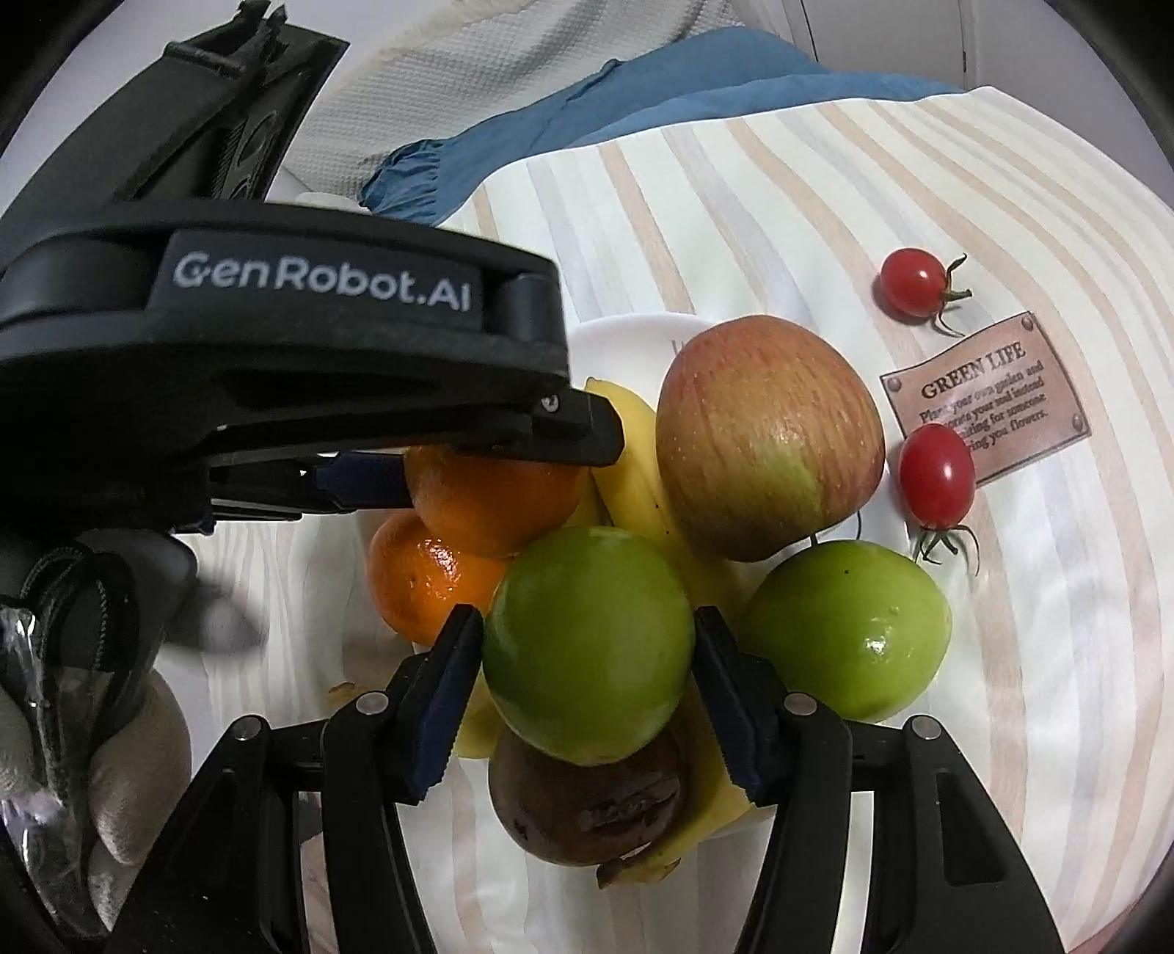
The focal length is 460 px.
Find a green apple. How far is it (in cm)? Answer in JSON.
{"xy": [588, 624], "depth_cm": 8.7}
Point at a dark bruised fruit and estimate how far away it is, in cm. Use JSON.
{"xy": [569, 813], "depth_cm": 9.3}
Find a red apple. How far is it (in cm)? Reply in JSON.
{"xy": [768, 425], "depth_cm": 8.9}
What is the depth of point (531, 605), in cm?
9.2
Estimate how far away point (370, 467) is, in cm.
11.8
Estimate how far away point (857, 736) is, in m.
0.06
